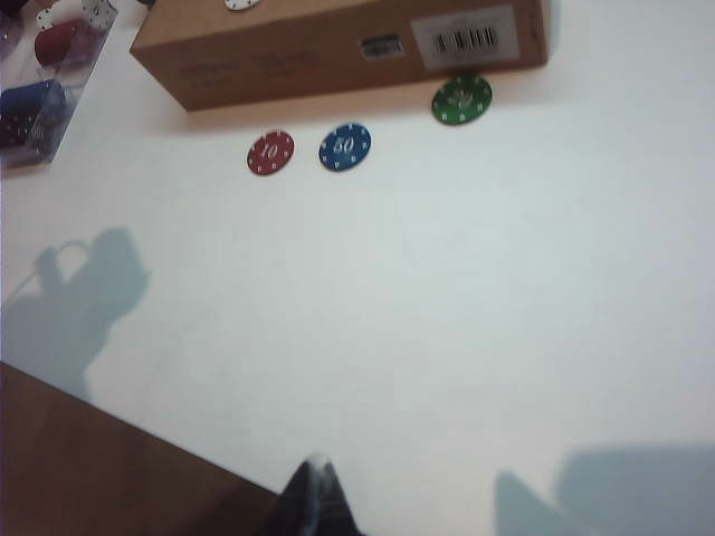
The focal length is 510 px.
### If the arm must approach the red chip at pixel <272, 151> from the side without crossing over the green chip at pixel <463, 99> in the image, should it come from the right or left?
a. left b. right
a. left

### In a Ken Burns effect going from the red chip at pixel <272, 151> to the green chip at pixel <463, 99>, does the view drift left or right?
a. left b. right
b. right

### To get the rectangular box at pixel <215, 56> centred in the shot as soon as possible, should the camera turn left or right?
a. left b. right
a. left

